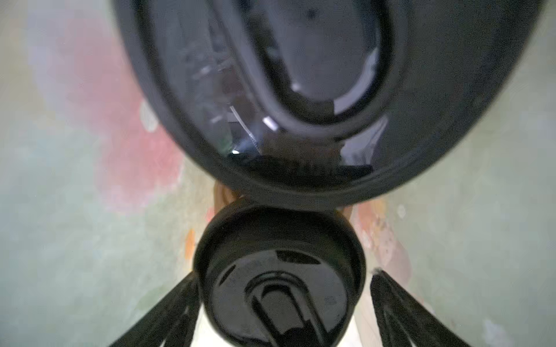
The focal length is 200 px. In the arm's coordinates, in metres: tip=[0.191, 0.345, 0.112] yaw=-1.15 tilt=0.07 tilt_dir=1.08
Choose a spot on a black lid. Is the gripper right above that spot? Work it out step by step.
Black lid: pixel (284, 308)
Going straight down, the gripper lands at: (283, 282)
Offset right in the picture: about 0.001 m
Offset up in the picture: about -0.008 m
Picture right, in the arm's axes = (cos(yaw), sin(yaw)) = (cos(-1.15), sin(-1.15)) = (0.408, -0.913)
Picture up, in the arm's axes = (-sin(yaw), cos(yaw)) = (0.913, 0.408)
Move = offset right * picture right + offset up * picture up = 0.001 * (0.408, -0.913) + (-0.008) * (0.913, 0.408) = (-0.007, -0.004) m
Goal = tip + move = (0.191, 0.345) + (-0.007, -0.004) = (0.184, 0.341) m
Length of the move = sqrt((-0.007)^2 + (-0.004)^2) = 0.008 m
Lined up (within 0.02 m)? 0.008 < 0.02, so yes
